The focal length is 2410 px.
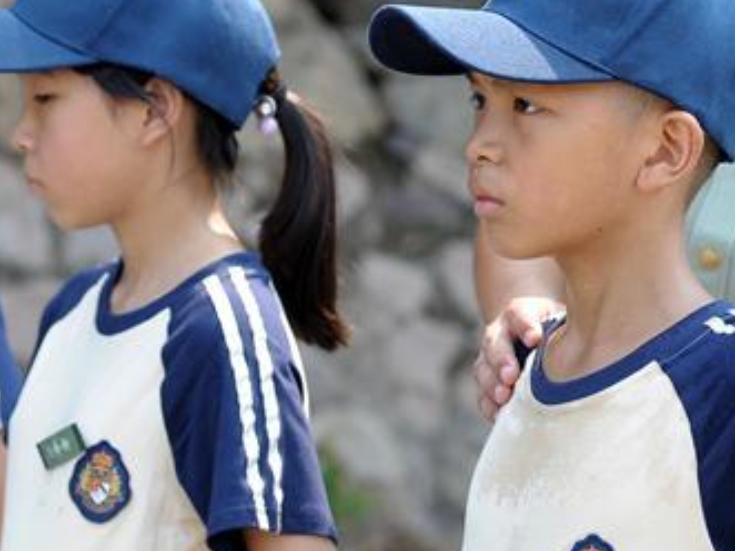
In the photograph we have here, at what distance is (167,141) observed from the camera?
2922mm

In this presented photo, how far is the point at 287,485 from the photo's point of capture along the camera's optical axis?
2.70 m

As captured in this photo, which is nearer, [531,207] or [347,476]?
[531,207]

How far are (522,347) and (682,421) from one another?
0.43m

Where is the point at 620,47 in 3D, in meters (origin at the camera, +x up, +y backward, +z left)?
(0.21, -2.27, -0.24)

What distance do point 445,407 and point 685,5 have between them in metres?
5.19

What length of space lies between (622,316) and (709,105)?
220mm

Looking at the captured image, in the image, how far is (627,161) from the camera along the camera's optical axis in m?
2.31

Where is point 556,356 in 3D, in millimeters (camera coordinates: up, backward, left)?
(-81, -2410, -189)

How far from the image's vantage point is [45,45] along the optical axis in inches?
113

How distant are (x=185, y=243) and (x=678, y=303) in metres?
0.79

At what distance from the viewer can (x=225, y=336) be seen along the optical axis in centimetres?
277

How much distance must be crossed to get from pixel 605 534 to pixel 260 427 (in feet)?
1.92

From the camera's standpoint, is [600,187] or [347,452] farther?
[347,452]

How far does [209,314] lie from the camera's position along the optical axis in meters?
2.79

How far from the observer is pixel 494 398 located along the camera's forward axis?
8.49ft

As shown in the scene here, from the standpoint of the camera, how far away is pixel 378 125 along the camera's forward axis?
7.53 metres

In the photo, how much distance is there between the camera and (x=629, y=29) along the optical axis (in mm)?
2279

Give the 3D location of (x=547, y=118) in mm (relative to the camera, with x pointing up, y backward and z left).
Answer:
(150, -2307, -172)

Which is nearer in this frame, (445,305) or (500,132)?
(500,132)

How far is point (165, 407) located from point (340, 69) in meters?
4.72
